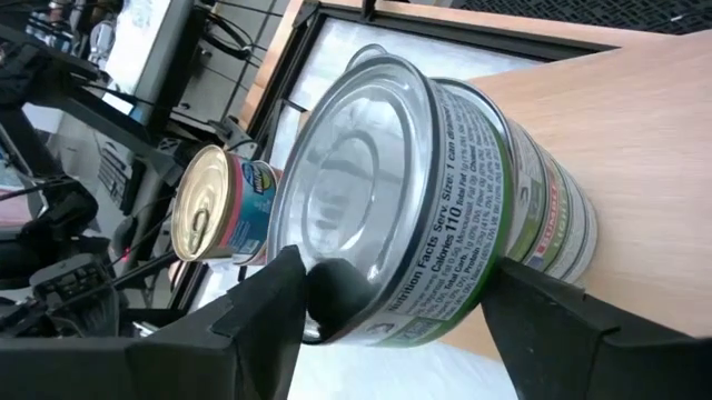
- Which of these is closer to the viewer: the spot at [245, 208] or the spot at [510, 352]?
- the spot at [510, 352]
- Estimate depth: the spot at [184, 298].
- roughly 0.822m
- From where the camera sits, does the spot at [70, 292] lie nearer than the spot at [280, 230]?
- nope
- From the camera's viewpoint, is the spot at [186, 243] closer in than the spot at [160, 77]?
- yep
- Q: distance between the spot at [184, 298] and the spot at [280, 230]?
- roughly 0.820m
